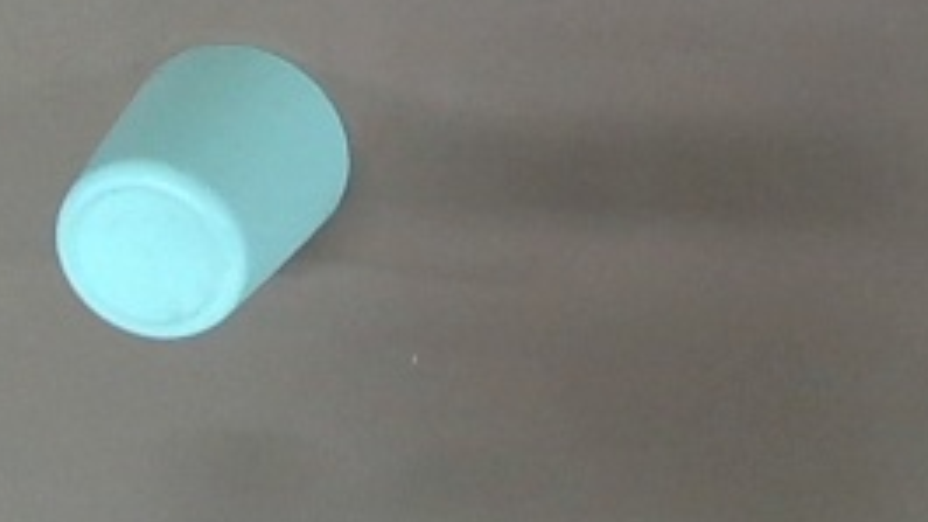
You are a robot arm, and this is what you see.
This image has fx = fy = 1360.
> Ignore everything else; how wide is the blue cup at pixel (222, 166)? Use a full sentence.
From the image, the width of the blue cup at pixel (222, 166) is estimated at 63 mm.
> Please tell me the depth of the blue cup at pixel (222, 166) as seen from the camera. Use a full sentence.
In this image, the depth of the blue cup at pixel (222, 166) is roughly 383 mm.
